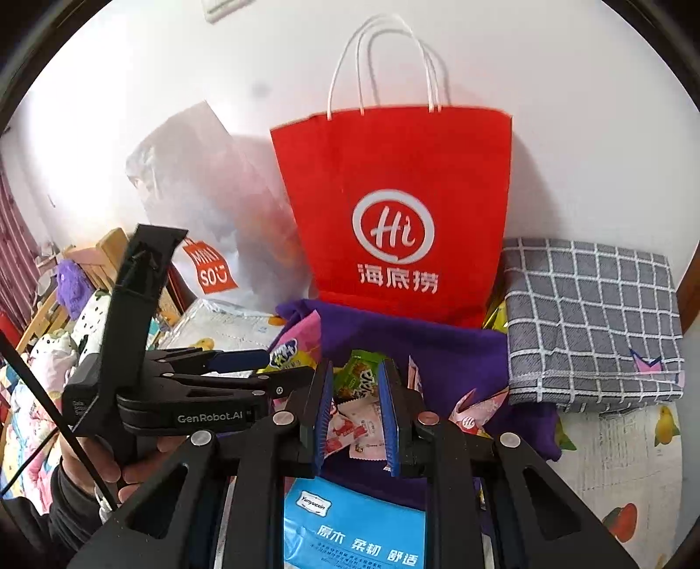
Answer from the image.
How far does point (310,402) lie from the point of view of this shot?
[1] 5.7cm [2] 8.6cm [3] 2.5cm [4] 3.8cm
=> 2
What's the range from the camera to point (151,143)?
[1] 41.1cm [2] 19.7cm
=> 2
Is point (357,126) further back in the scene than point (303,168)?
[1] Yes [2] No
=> 2
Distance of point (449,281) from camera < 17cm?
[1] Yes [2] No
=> 2
